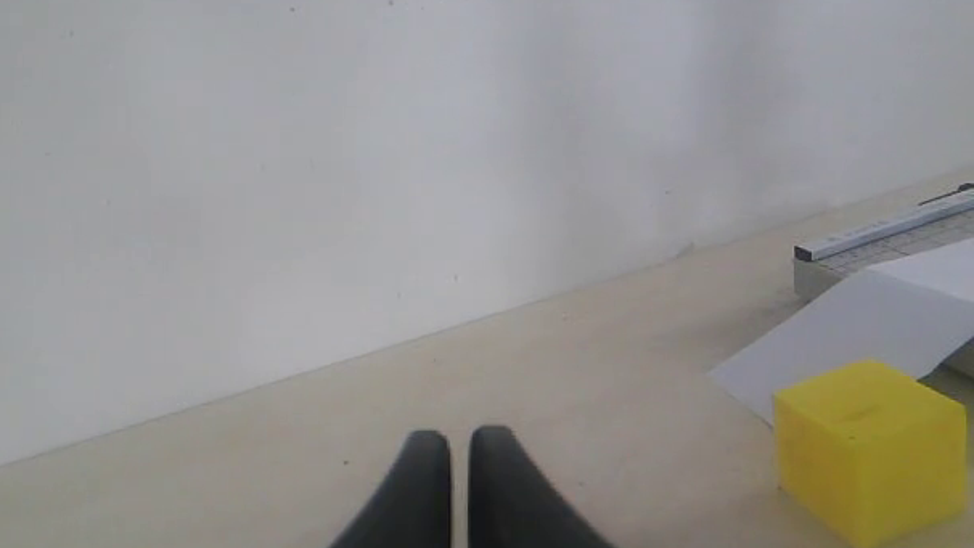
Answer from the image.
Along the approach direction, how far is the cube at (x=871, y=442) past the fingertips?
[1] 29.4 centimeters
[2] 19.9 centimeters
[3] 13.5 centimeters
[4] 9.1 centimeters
[2]
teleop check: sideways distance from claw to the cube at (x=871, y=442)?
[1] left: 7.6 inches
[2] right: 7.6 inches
[2]
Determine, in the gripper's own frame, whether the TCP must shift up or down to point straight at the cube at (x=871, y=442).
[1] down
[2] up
[1]
